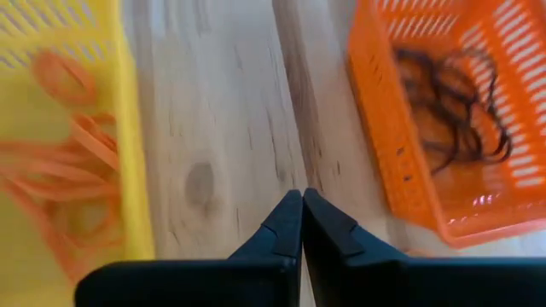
How far is the surface at (77, 240) from me, looking through this camera? No need to be exact.
Answer:
About 143 mm.
Estimate depth: the surface at (57, 112). No need to be exact.
Answer:
About 162 mm.
Kindly provide the distance between the surface at (43, 36) and the surface at (194, 257). No need to be exact.
Answer:
About 145 mm.
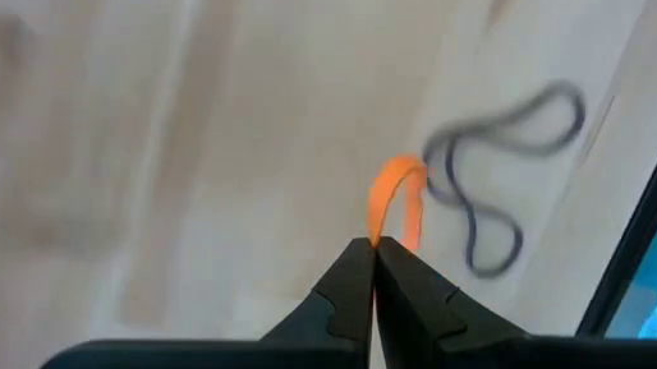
How far is the surface at (244, 132) from me, looking through this camera? No need to be exact.
Answer:
About 150 mm.
Estimate depth: the surface at (234, 256). No need to be exact.
Answer:
About 161 mm.
Kindly provide the distance between the surface at (283, 176) and the surface at (524, 313). No need to be exact.
Answer:
About 145 mm.
